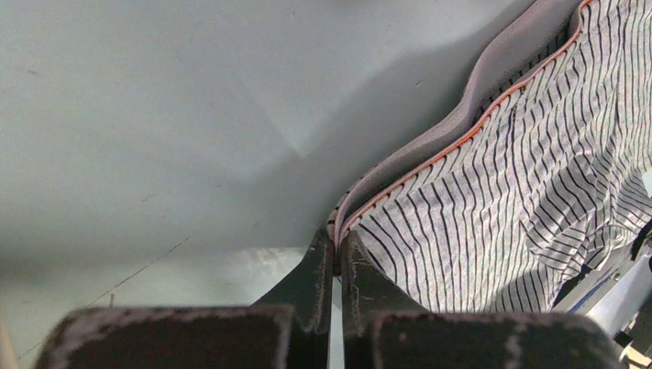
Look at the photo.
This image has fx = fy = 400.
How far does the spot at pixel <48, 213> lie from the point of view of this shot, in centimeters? 9.5 cm, roughly.
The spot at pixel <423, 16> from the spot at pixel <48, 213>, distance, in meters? Approximately 0.120 m.
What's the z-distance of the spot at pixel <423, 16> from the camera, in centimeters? The spot at pixel <423, 16> sits about 12.8 cm away.
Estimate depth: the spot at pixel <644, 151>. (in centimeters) It's roughly 30.6 cm from the lens.
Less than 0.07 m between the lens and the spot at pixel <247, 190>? no
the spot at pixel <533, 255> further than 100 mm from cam yes
